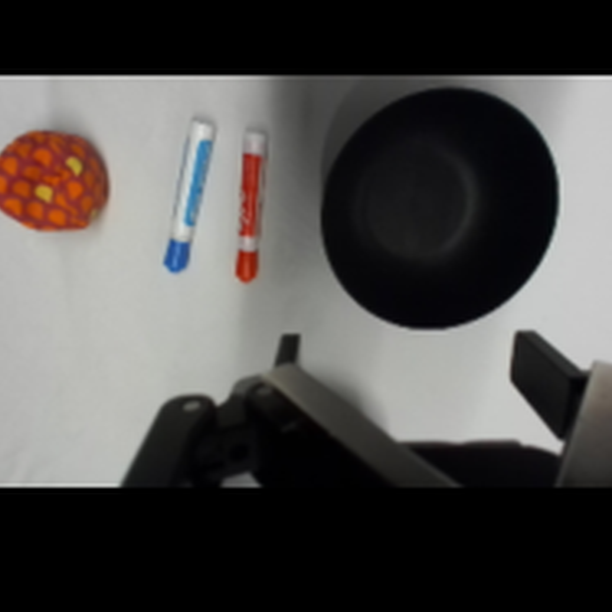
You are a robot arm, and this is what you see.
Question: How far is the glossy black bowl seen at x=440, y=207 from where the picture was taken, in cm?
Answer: About 33.0 cm from the camera.

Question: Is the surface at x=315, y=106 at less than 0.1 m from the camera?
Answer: No.

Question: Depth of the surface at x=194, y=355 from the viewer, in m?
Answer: About 0.379 m from the camera.

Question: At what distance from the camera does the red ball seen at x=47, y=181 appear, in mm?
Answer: It's about 283 mm away.

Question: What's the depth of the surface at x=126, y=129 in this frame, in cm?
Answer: Around 30.6 cm.

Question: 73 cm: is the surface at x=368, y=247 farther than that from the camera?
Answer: No.

